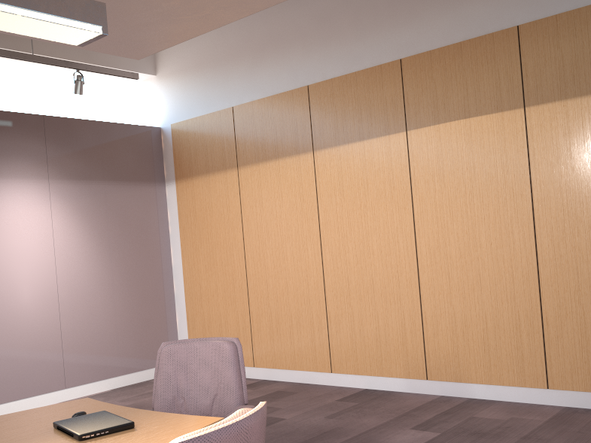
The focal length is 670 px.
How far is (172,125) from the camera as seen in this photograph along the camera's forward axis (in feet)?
26.8

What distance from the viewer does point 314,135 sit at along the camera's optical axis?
6.74 metres

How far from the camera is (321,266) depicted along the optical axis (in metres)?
6.72

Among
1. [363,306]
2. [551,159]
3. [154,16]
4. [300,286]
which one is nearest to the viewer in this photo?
[154,16]

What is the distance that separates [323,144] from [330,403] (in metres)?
2.51

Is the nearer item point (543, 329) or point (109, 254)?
point (543, 329)

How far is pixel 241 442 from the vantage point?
6.07 ft

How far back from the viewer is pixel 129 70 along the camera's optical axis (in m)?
8.03

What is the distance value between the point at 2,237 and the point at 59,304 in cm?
93

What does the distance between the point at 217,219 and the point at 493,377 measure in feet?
11.7

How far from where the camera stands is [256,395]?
6522 millimetres

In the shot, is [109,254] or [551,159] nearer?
[551,159]

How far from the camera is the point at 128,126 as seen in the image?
7.94m

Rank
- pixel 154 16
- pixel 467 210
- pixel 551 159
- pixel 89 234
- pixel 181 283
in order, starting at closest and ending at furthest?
1. pixel 154 16
2. pixel 551 159
3. pixel 467 210
4. pixel 89 234
5. pixel 181 283

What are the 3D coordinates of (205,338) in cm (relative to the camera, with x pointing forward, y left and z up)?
(374, 50, -66)

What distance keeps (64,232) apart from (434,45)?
13.9ft

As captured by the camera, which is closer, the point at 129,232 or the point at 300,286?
the point at 300,286

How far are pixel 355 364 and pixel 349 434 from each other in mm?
1581

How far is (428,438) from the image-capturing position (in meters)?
4.64

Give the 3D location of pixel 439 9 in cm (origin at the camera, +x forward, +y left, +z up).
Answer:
(583, -124, 183)

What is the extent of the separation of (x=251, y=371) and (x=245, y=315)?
0.63 m

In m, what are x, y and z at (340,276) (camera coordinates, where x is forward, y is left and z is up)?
(6.56, -0.45, -0.54)

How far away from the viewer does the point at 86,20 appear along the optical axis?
9.30 ft
